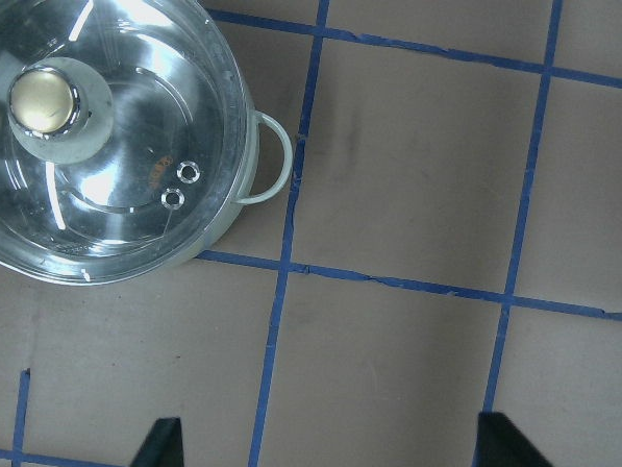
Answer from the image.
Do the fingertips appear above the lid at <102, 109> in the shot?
No.
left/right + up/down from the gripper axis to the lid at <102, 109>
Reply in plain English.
The alignment correction needed for the lid at <102, 109> in the gripper's own frame is 13.2 cm left and 13.0 cm up.
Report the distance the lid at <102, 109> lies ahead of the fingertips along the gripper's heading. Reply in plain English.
Measured along the approach axis, the fingertips are short of the lid at <102, 109> by 16.3 cm.
